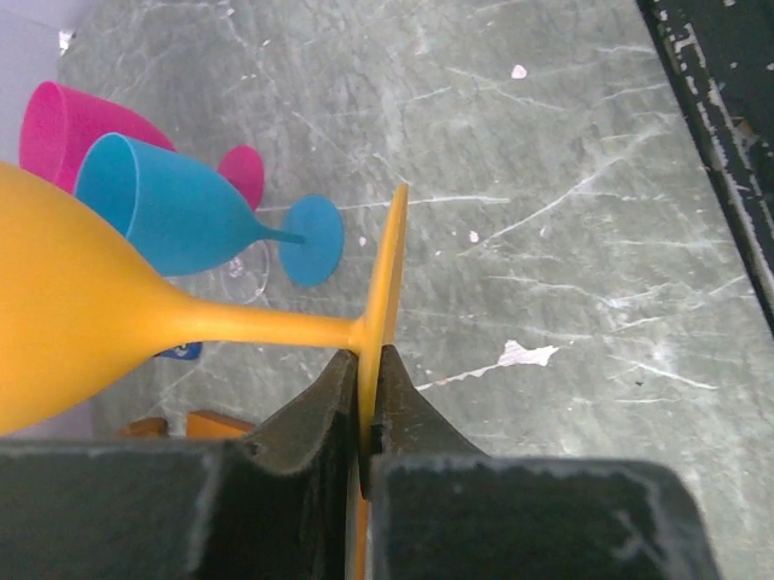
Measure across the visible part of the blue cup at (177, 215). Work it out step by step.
Real size ≈ 18.3 cm
Opposite edges: (76, 184), (336, 265)
Apparent size = √((336 − 76)² + (265 − 184)²) = 272 px
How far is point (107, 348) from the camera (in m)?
0.12
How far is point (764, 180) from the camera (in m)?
0.25
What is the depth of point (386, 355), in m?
0.13
